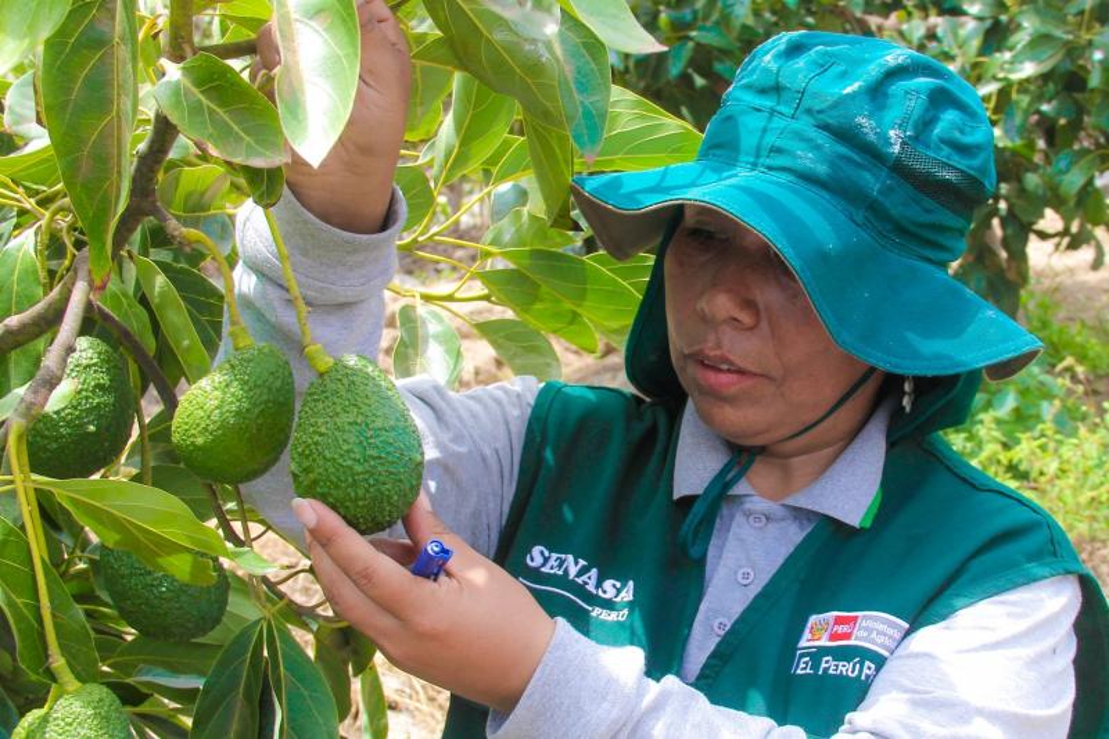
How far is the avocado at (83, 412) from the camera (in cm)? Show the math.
Edge pixels: (116, 348), (47, 477)
Real size ≈ 11.1 cm
Size in the image = √((116 - 47)² + (477 - 348)²) = 146 px
Focal length ≈ 1390 px
Distance from the camera = focal length × real size / size in the image = 1390 × 11.1 / 146 = 105.7 cm
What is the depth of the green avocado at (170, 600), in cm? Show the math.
Edge pixels: (98, 577), (228, 597)
Real size ≈ 10.1 cm
Size in the image = √((228 - 98)² + (597 - 577)²) = 132 px
Distance from the camera = focal length × real size / size in the image = 1390 × 10.1 / 132 = 106.4 cm
